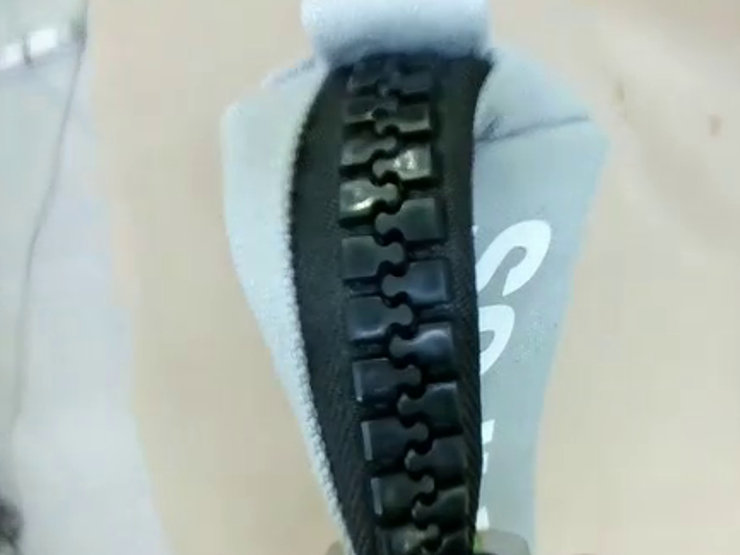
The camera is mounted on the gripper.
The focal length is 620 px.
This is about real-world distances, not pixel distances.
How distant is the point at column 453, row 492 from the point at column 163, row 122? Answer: 0.344 meters
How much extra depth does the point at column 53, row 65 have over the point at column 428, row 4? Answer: 1.129 meters
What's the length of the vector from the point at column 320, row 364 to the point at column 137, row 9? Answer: 0.367 meters
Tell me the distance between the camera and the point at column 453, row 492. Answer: 0.082 meters
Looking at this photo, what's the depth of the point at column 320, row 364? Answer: 0.081 meters
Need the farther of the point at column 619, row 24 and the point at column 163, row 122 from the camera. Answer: the point at column 163, row 122
